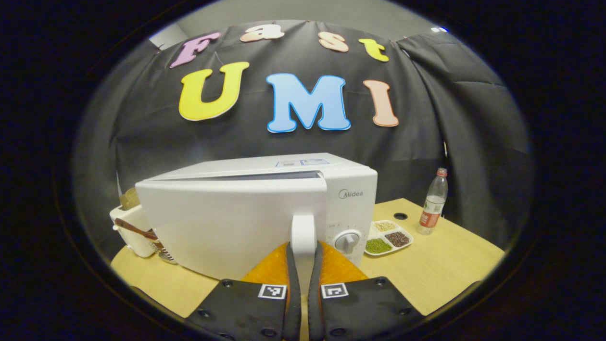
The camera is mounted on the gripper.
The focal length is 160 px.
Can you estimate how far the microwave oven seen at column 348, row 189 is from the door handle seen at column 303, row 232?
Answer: 9.0 centimetres
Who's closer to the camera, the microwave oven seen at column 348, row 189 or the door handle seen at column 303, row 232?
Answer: the door handle
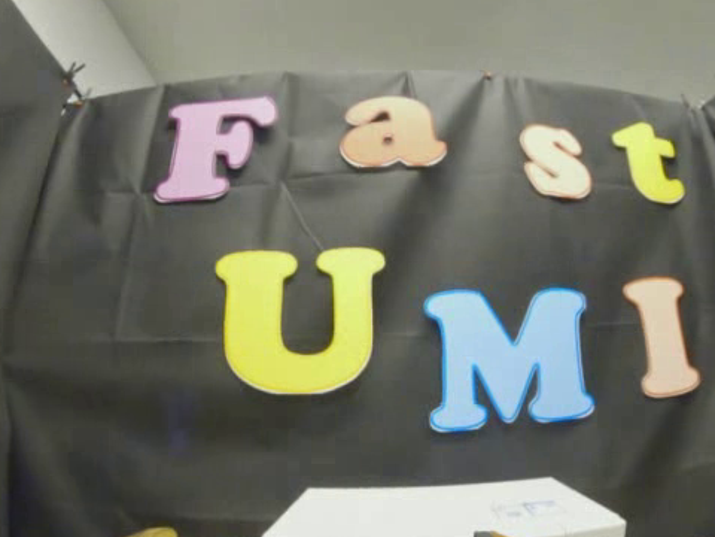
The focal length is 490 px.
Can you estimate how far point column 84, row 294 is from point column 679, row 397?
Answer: 133.8 centimetres
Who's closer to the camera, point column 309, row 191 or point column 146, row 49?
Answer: point column 309, row 191
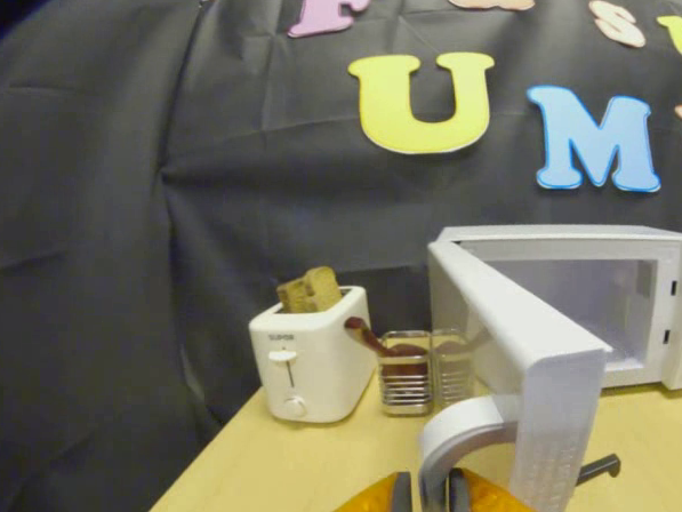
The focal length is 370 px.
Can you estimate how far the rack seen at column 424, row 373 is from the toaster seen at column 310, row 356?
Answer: 16.1 centimetres
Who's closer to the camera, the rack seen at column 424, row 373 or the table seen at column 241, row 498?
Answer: the table
